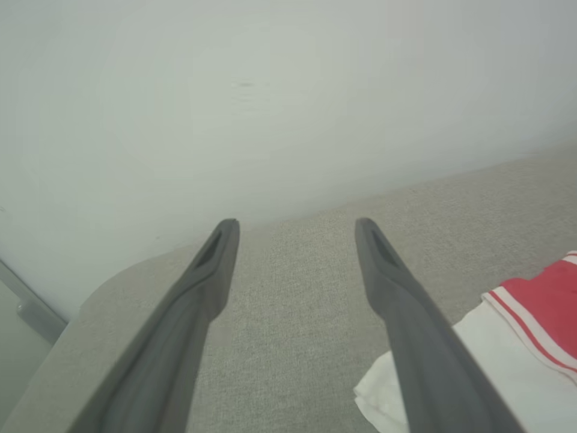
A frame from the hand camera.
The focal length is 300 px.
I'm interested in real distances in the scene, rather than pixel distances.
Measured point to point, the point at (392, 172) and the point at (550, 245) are 320 millimeters apart.
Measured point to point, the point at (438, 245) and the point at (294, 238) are 164 millimeters apart.
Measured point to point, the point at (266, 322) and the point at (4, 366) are 677 millimeters apart.
